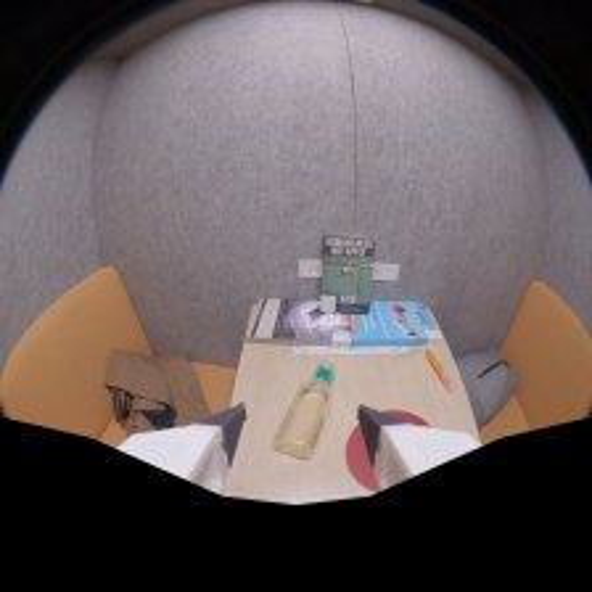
The red disc @ (360, 455) is how far from the wall socket @ (387, 273) in inches?

19.6 inches

Can you tell how far the wall socket @ (387, 273) is from the camera in inches?

25.2 inches

Looking at this photo, what's the depth of the light wooden table @ (265, 376) in inches?

18.8 inches

Which object lies further away from the lens, the spot at pixel (231, 334) or the orange pen @ (437, 368)?

the spot at pixel (231, 334)

